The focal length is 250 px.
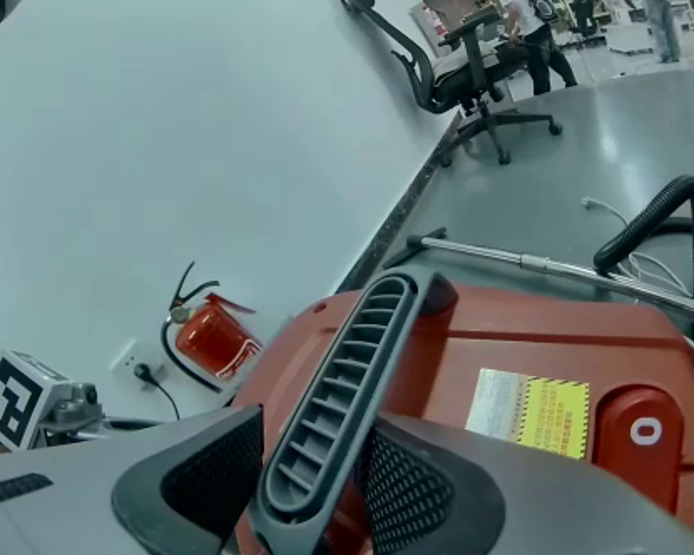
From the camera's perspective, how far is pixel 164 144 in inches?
18.65

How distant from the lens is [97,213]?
0.377 meters

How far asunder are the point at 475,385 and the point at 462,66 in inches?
52.50

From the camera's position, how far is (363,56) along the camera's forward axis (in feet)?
3.391

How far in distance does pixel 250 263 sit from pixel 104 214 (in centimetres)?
36.9

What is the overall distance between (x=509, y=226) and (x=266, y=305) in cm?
80.7

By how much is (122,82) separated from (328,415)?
0.799 metres

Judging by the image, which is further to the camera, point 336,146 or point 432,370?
point 336,146

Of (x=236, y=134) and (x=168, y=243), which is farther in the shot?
(x=236, y=134)

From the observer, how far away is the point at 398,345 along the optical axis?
0.340 ft

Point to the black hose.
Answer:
(684, 224)

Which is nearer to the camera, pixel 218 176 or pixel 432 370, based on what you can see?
pixel 432 370

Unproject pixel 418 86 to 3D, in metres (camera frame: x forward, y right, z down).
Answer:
(1.106, 0.387, -0.959)

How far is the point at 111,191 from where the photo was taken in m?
0.395

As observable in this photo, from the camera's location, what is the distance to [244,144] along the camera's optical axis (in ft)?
2.052

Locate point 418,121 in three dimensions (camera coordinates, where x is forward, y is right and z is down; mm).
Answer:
(1355, 440, -911)

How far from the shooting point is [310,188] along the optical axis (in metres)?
0.785

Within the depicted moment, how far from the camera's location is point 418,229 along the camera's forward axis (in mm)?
1048
